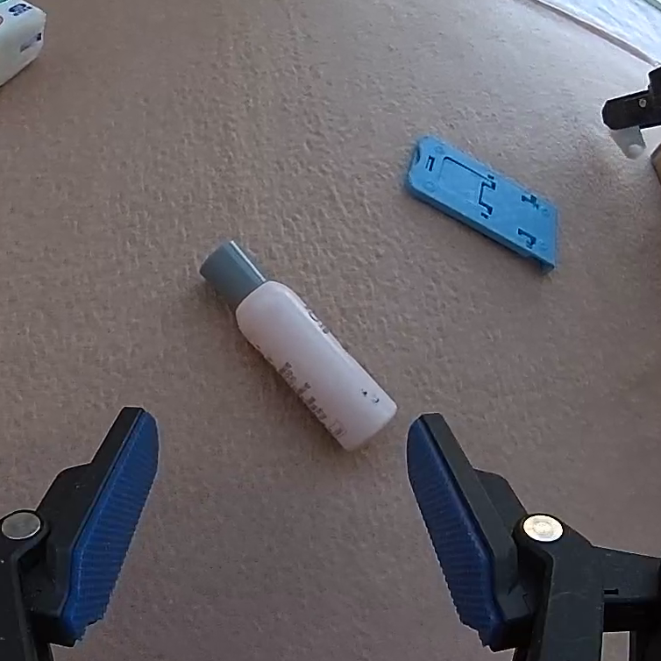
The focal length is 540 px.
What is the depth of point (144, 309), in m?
0.159
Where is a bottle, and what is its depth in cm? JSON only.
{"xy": [297, 345], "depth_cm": 14.9}
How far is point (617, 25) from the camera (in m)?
0.432
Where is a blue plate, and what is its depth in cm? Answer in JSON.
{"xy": [482, 203], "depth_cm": 21.7}
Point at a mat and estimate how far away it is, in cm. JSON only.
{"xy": [16, 294], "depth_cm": 14.8}
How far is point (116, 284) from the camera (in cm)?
15.9
